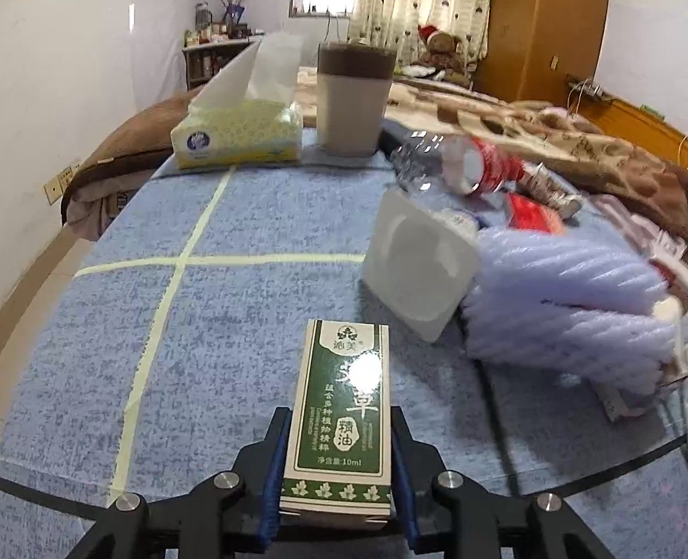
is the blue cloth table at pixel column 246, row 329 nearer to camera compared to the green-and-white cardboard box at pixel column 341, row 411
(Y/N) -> N
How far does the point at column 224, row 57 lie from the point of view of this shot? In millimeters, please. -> 1898mm
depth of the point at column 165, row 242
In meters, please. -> 0.214m
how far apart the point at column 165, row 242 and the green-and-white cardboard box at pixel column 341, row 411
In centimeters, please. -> 18.7cm
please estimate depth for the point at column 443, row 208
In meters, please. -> 0.284m
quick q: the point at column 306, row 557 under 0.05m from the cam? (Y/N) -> N
